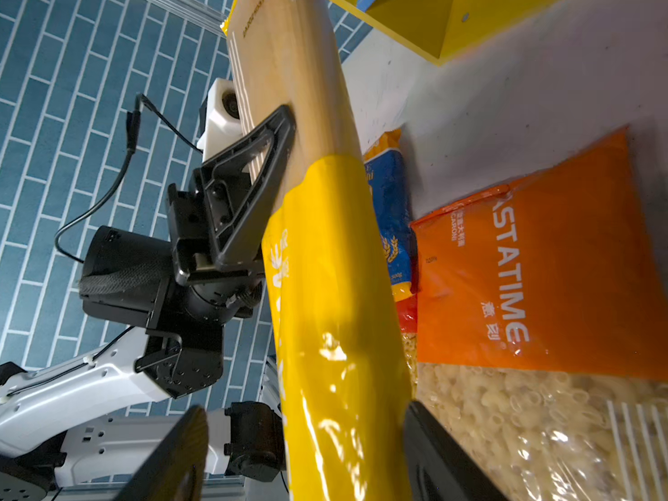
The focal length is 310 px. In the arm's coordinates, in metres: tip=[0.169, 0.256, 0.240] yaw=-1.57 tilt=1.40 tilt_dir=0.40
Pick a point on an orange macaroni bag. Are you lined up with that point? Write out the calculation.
Orange macaroni bag: at (556, 388)
Going straight down, the gripper lands at: (635, 448)
Offset right in the image ≈ -0.021 m
Offset up in the image ≈ 0.032 m
Image right, in the arm's axes = (cos(yaw), sin(yaw)) = (cos(-1.57), sin(-1.57)) = (0.001, -1.000)
Image up, in the arm's axes = (-sin(yaw), cos(yaw)) = (1.000, 0.001)
Move = offset right × image right + offset up × image up = -0.021 × (0.001, -1.000) + 0.032 × (1.000, 0.001) = (0.032, 0.021) m
Goal = tip + move = (0.169, 0.256) + (0.032, 0.021) = (0.201, 0.277) m
Length of the move = √(0.032² + 0.021²) = 0.038 m
Lined up (within 0.02 m)? 0.038 ≥ 0.02, so no
